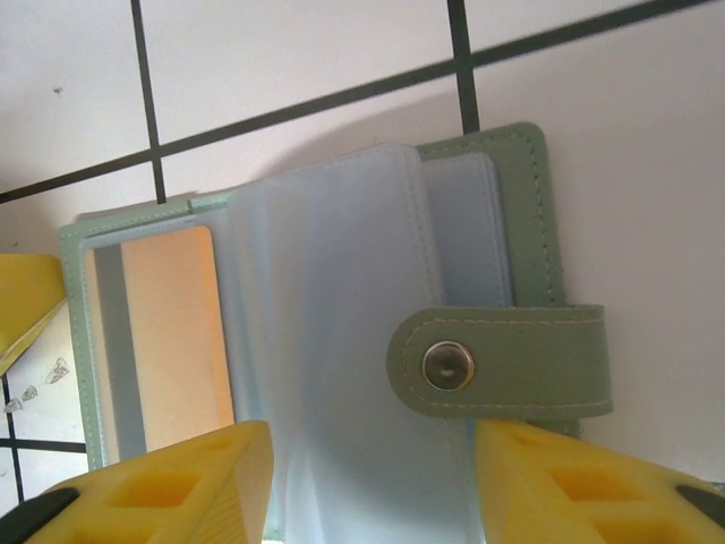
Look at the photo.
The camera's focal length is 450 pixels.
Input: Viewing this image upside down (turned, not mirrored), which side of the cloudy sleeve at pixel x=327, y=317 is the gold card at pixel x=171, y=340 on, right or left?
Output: right
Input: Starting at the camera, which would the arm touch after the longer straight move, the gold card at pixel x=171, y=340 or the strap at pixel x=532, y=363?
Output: the gold card
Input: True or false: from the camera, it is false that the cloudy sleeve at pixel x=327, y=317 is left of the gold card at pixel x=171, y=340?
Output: true
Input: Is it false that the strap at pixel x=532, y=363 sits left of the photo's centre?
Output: yes
